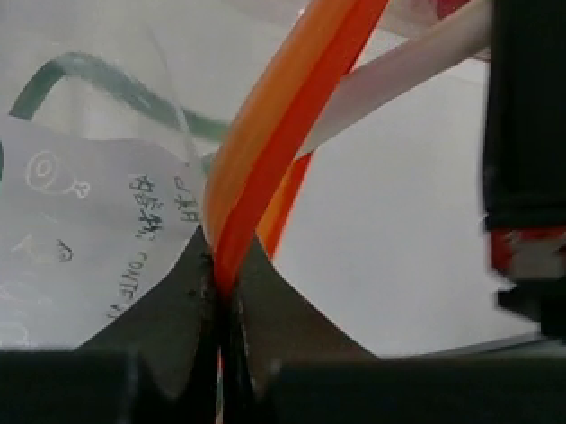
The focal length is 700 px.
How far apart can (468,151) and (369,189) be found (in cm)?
8.3

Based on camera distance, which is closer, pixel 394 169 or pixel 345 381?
pixel 345 381

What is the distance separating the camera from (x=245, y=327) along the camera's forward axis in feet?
0.291

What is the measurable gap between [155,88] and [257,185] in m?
0.178

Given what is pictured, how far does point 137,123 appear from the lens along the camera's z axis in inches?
11.09

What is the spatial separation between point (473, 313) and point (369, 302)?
0.392ft

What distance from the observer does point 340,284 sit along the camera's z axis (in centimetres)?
40.8

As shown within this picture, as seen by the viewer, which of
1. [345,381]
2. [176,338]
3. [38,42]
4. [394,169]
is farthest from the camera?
[394,169]

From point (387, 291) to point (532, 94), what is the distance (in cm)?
30.4

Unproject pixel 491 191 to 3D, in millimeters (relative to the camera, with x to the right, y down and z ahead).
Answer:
(40, -4, 140)

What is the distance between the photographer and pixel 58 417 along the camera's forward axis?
1.23 inches

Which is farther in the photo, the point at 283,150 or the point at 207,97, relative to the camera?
the point at 207,97

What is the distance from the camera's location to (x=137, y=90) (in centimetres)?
27.6

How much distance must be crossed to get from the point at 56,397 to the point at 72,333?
261mm

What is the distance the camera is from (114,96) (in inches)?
10.62

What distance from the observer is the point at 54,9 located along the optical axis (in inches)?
9.52

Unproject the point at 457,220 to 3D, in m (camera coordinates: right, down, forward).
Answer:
(0.110, 0.004, 0.456)

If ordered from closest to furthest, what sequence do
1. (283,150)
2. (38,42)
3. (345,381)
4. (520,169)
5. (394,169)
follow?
(345,381), (283,150), (520,169), (38,42), (394,169)

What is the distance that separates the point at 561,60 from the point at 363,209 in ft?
0.836

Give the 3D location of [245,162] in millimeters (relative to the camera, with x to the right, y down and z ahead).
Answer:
(-7, -8, 115)

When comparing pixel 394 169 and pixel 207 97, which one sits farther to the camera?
pixel 394 169

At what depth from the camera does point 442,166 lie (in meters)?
0.424

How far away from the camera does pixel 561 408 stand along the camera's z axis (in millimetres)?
33
